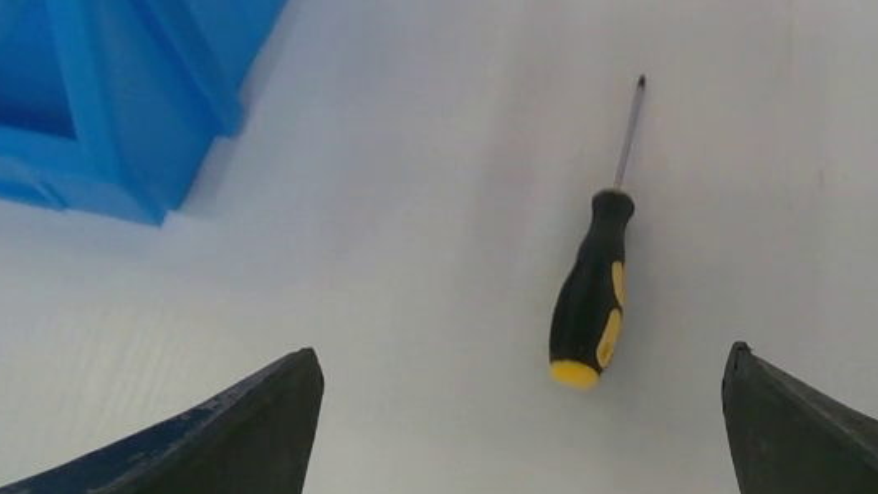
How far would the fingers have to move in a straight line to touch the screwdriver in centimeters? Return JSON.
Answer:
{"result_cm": 11.1}
